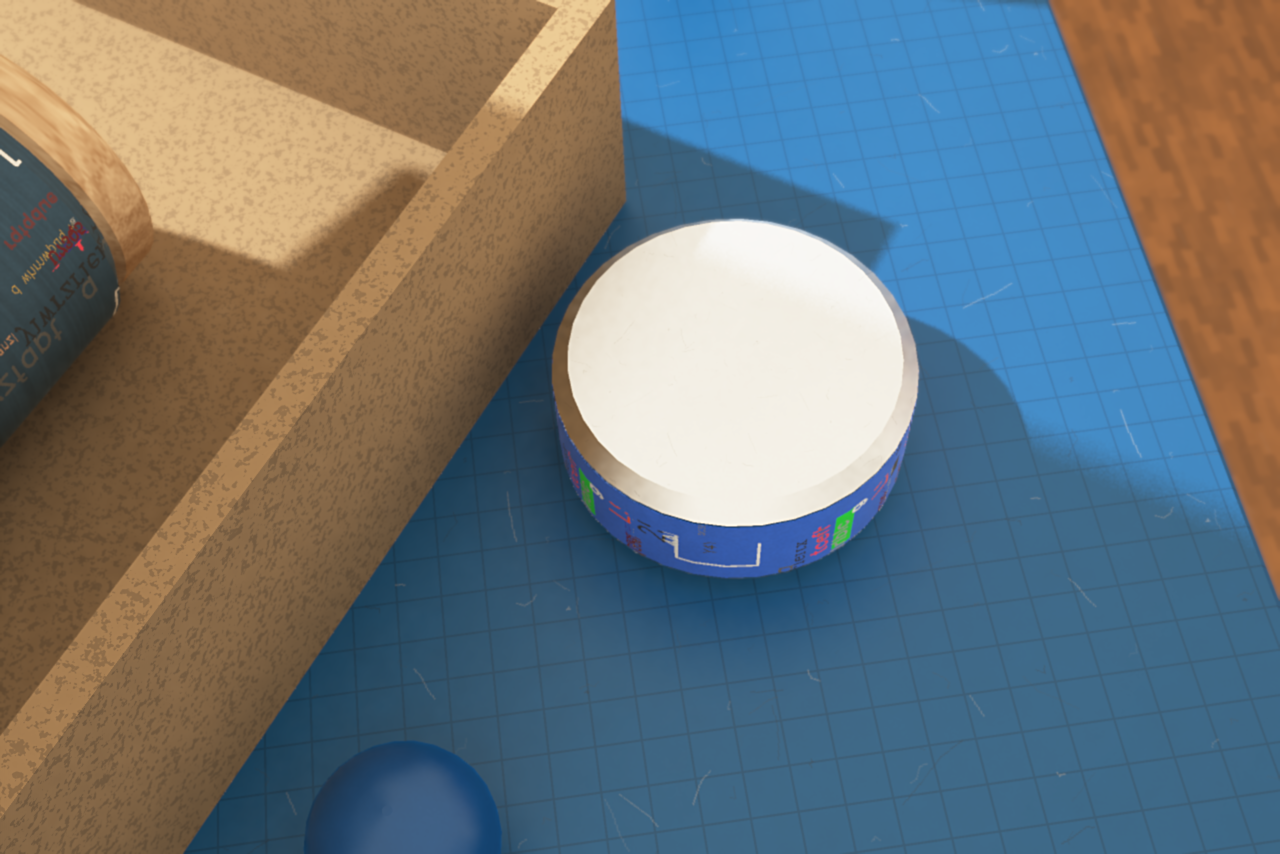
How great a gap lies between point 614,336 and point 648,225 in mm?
70

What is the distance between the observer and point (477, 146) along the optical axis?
33.9cm

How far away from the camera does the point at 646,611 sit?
36.3 centimetres

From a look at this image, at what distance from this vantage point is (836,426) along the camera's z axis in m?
0.347

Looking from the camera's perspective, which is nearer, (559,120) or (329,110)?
(559,120)

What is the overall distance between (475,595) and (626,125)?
0.490 feet

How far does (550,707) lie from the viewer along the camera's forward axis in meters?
0.352

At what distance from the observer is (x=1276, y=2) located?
5.511ft

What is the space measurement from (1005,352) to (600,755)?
0.147m

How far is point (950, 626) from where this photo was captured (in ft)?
1.178

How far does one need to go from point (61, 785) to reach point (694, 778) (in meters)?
0.133

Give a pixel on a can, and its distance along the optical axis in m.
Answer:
[734,397], 0.351 m

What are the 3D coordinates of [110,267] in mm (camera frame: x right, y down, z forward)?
(-124, -37, 364)

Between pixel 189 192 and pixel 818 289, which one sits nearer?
pixel 818 289

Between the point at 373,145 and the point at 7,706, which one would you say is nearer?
the point at 7,706

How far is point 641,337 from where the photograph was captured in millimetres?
360

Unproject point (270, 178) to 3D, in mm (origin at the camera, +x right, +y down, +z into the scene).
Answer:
(-102, -69, 430)

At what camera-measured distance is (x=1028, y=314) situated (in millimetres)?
403
